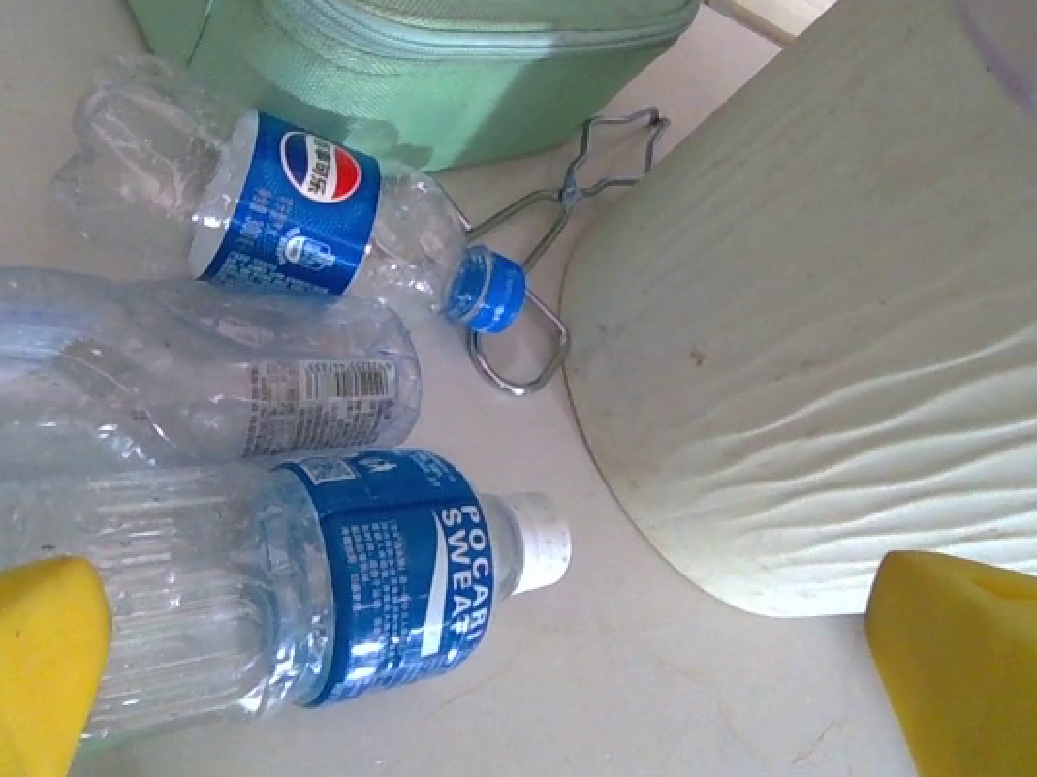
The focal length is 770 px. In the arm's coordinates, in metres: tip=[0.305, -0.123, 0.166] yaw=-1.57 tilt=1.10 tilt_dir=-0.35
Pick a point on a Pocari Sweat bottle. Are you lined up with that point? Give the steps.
Pocari Sweat bottle: pixel (313, 582)
Going straight down, the gripper lands at: (234, 670)
Gap right in the picture ≈ 0.014 m
Gap up in the picture ≈ 0.019 m
Picture right, in the arm's axes = (cos(yaw), sin(yaw)) = (cos(-1.57), sin(-1.57)) = (0.001, -1.000)
Picture up, in the arm's axes = (-sin(yaw), cos(yaw)) = (1.000, 0.001)
Move = gap right × picture right + gap up × picture up = 0.014 × (0.001, -1.000) + 0.019 × (1.000, 0.001) = (0.019, -0.014) m
Target = tip + move = (0.305, -0.123) + (0.019, -0.014) = (0.324, -0.137) m
Length of the move = √(0.019² + (-0.014)²) = 0.024 m
Lined up (within 0.02 m)? 0.024 ≥ 0.02, so no
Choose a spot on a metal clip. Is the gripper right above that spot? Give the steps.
Metal clip: pixel (568, 194)
Going straight down, the gripper lands at: (234, 670)
Gap right in the picture ≈ 0.139 m
Gap up in the picture ≈ 0.218 m
Picture right, in the arm's axes = (cos(yaw), sin(yaw)) = (cos(-1.57), sin(-1.57)) = (0.001, -1.000)
Picture up, in the arm's axes = (-sin(yaw), cos(yaw)) = (1.000, 0.001)
Move = gap right × picture right + gap up × picture up = 0.139 × (0.001, -1.000) + 0.218 × (1.000, 0.001) = (0.218, -0.139) m
Target = tip + move = (0.305, -0.123) + (0.218, -0.139) = (0.523, -0.262) m
Length of the move = √(0.218² + (-0.139)²) = 0.259 m
Lined up (within 0.02 m)? 0.259 ≥ 0.02, so no
